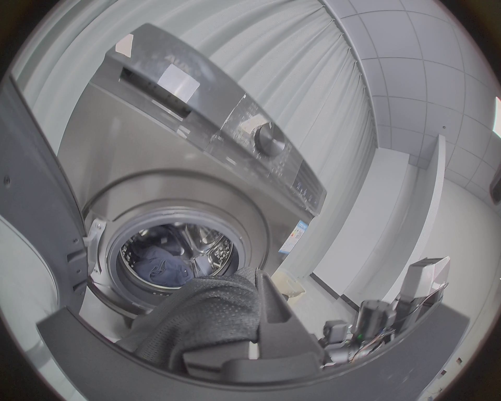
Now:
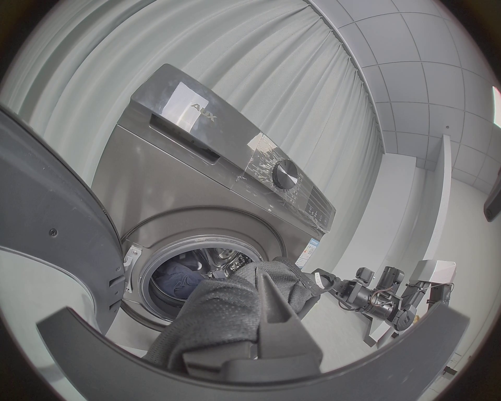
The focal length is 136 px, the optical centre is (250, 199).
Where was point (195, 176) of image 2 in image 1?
[164, 134]
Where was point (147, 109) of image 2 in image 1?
[119, 63]
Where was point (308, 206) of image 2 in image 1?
[296, 182]
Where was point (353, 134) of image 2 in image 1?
[348, 125]
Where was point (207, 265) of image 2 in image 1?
[190, 250]
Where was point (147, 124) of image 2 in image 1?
[116, 78]
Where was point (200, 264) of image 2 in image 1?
[182, 249]
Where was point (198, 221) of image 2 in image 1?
[167, 189]
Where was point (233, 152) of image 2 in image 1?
[208, 107]
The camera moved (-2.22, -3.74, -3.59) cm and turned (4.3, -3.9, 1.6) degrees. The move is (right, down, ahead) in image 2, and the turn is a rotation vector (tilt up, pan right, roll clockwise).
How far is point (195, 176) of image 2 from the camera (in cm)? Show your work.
Match in image 1: (164, 134)
Lens distortion: too large to triangulate
Depth ≈ 20.5 cm
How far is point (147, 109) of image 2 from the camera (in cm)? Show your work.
Match in image 1: (119, 63)
Lens distortion: too large to triangulate
Depth ≈ 13.8 cm
